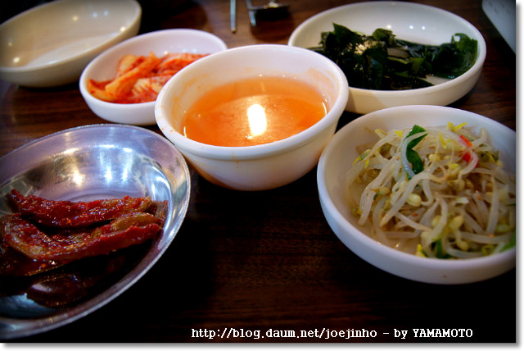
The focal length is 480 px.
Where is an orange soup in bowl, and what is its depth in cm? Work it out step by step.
Pixel: (254, 112)
Edge pixels: (182, 125), (324, 99)
Size in the image = √((324 − 182)² + (125 − 99)²) = 144 px
Real size ≈ 8.6 cm
Depth = focal length × real size ÷ size in the image = 480 × 8.6 ÷ 144 = 28.7 cm
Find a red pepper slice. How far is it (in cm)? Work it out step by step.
Pixel: (74, 209)
Edge pixels: (16, 209), (151, 202)
Size in the image = √((151 − 16)² + (209 − 202)²) = 135 px
Real size ≈ 7.0 cm
Depth = focal length × real size ÷ size in the image = 480 × 7.0 ÷ 135 = 24.9 cm
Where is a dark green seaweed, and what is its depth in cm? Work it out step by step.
Pixel: (395, 59)
Edge pixels: (309, 47), (473, 62)
Size in the image = √((473 − 309)² + (62 − 47)²) = 165 px
Real size ≈ 11.0 cm
Depth = focal length × real size ÷ size in the image = 480 × 11.0 ÷ 165 = 32.0 cm
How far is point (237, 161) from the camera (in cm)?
23.4
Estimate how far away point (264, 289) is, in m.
0.22
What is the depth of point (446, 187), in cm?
22.2
